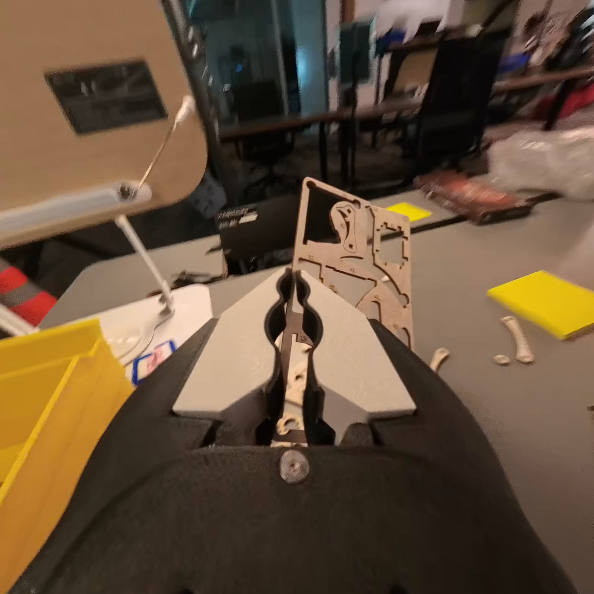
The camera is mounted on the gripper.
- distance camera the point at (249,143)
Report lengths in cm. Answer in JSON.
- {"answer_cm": 256.6}
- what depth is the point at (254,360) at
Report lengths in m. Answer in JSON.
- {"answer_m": 0.078}
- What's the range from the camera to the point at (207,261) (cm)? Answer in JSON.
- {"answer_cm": 44.4}
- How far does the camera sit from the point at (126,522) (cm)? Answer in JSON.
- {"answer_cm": 4.3}
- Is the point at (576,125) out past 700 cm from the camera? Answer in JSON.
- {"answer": false}
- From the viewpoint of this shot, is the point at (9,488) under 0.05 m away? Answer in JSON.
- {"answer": false}
